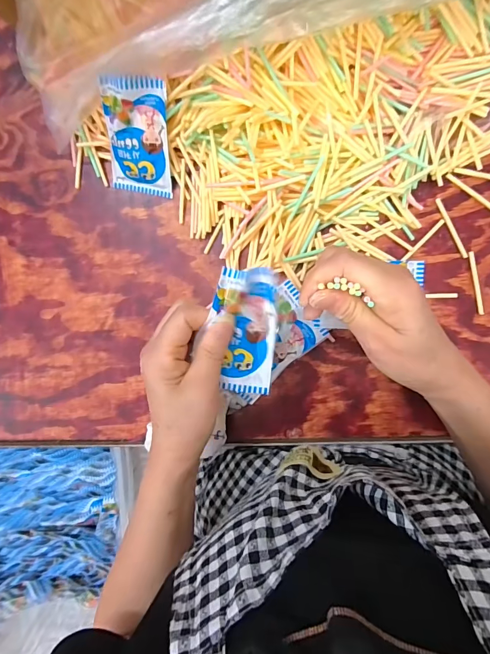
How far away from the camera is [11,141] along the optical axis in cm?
40.9

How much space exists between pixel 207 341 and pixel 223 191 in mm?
169

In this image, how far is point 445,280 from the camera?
1.174 ft

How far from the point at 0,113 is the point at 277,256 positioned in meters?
0.346

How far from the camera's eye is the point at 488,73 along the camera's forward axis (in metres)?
0.327

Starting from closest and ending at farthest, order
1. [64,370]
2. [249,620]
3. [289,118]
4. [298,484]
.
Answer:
[249,620] → [298,484] → [289,118] → [64,370]

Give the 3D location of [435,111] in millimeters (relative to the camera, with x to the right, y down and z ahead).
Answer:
(173, -196, 336)

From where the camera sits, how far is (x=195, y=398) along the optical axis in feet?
0.883

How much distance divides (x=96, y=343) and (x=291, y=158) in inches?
10.97

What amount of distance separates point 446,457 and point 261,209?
1.027ft

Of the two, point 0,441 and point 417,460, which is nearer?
point 417,460

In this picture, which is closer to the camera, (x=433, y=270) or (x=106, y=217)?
(x=433, y=270)

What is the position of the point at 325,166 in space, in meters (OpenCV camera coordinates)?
(0.074, -0.147, 0.340)

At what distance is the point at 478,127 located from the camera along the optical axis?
0.332 meters

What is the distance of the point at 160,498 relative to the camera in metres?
0.298

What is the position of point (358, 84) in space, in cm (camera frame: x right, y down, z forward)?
(10.3, -21.9, 33.4)

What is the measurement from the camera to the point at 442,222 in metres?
0.350

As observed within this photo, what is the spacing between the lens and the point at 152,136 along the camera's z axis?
35.3 centimetres

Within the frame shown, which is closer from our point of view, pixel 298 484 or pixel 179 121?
pixel 298 484

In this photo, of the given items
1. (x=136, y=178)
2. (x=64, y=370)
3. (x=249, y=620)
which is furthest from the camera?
(x=64, y=370)

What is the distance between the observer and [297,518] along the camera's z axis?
0.788ft

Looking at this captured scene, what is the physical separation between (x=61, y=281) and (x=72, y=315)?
0.040 metres

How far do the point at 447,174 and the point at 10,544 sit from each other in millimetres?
783
